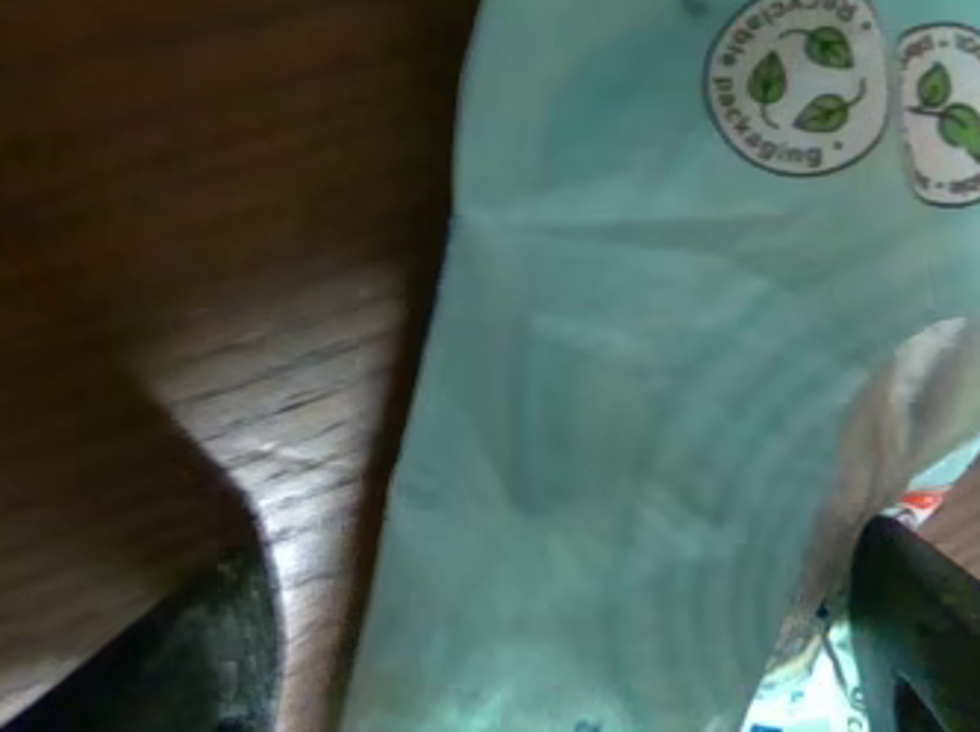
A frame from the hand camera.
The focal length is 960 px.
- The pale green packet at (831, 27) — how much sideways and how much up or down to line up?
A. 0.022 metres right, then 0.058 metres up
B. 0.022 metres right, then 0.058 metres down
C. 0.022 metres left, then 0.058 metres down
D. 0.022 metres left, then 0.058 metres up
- A.
